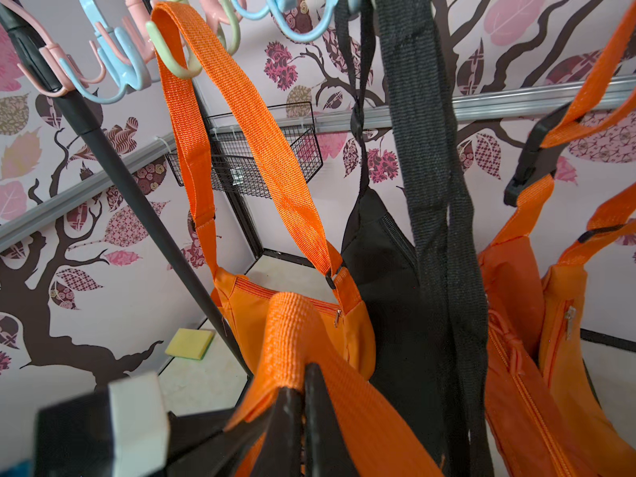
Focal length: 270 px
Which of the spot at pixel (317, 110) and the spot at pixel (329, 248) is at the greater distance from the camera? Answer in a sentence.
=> The spot at pixel (317, 110) is farther.
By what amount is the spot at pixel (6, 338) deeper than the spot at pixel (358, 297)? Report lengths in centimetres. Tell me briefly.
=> About 18.7 cm.
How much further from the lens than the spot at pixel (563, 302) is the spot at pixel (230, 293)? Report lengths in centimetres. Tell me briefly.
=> 7.9 cm behind.
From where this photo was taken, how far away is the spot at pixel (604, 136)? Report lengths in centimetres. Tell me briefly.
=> Depth: 40.9 cm.
